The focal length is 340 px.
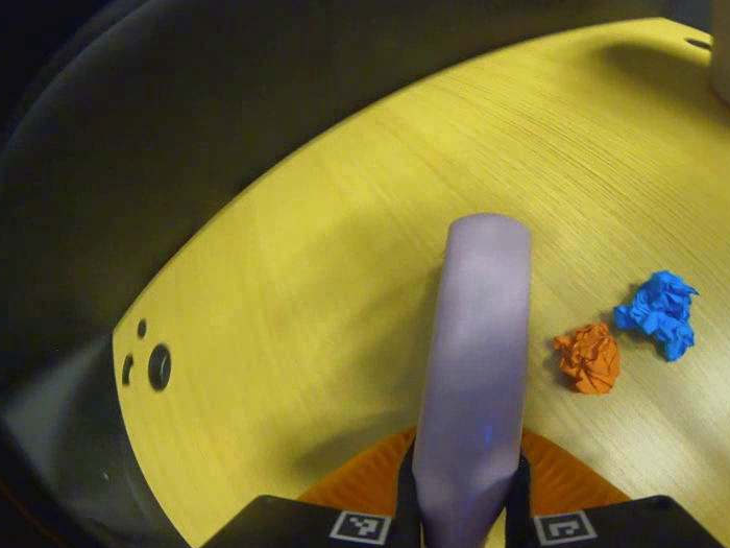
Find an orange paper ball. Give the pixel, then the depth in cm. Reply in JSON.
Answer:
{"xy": [589, 357], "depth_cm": 12.9}

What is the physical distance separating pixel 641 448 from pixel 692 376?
0.053m

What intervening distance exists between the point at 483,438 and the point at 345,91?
0.331 metres

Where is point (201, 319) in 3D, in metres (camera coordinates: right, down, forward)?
(-0.166, 0.048, 0.302)

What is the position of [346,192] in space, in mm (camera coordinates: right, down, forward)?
(-18, -76, 273)

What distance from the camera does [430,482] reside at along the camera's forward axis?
0.294 ft

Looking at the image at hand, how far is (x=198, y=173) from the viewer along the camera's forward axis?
287 mm

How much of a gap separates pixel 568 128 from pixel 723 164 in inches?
5.19

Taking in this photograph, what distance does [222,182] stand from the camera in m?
0.315

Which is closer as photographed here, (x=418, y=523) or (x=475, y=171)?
(x=418, y=523)

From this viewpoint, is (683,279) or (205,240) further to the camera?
(205,240)

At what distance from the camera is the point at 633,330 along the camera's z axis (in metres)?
0.131

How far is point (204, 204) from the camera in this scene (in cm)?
32.6

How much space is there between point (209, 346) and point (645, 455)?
33.9cm

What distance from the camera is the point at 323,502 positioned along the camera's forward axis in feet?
0.263

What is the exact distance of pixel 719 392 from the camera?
0.089 m

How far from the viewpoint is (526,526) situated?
0.182 feet

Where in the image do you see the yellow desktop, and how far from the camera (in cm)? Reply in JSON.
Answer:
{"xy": [313, 265], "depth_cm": 25.6}

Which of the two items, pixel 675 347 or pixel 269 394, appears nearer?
pixel 675 347
